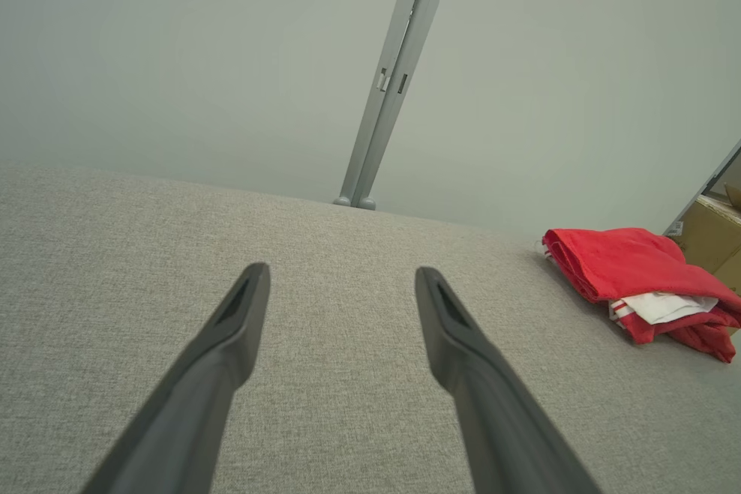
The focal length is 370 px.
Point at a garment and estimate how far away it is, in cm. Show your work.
Pixel: (619, 263)
Opposite edges: (579, 229), (732, 357)
Size in pixels = √((732 − 579)² + (357 − 229)²) = 199 px
Real size ≈ 22.0 cm
Distance from the camera = focal length × real size ÷ size in pixels = 370 × 22.0 ÷ 199 = 40.9 cm
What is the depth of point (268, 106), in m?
0.667
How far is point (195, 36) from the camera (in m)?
0.578
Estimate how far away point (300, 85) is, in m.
0.660
